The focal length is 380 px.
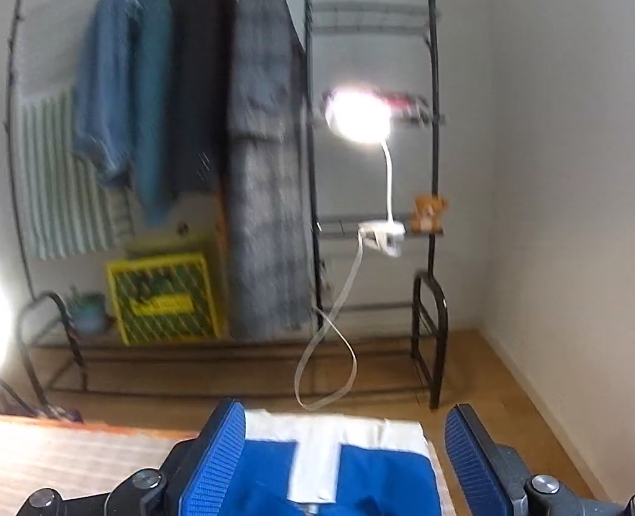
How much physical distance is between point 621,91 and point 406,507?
1056mm

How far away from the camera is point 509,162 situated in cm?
134.2

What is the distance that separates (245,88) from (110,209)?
652mm

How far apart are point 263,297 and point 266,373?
1.716ft

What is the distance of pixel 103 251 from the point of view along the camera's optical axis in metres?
1.209

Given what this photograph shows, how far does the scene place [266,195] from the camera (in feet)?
3.032

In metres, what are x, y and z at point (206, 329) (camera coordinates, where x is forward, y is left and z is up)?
(1.156, 0.350, -0.217)

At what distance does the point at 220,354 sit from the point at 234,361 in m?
0.083

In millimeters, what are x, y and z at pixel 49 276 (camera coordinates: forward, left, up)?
(1239, 1054, -42)

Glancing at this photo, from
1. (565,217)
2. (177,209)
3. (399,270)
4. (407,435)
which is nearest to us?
(407,435)

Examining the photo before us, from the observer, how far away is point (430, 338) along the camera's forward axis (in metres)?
1.510

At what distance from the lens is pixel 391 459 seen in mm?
440

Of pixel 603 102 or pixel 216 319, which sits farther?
pixel 216 319

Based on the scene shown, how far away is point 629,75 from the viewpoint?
25.35 inches

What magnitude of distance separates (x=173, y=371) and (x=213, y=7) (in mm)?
1255

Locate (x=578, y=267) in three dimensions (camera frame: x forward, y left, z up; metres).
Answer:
(0.951, -0.772, -0.008)

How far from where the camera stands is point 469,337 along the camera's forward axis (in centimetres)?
158.4

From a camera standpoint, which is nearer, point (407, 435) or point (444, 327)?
point (407, 435)

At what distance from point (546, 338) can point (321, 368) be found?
2.725 feet

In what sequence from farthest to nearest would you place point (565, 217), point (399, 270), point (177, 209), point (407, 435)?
point (399, 270), point (177, 209), point (565, 217), point (407, 435)

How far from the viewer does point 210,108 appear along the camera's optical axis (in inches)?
32.19

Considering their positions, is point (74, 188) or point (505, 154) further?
point (505, 154)

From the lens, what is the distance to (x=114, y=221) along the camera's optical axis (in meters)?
1.136
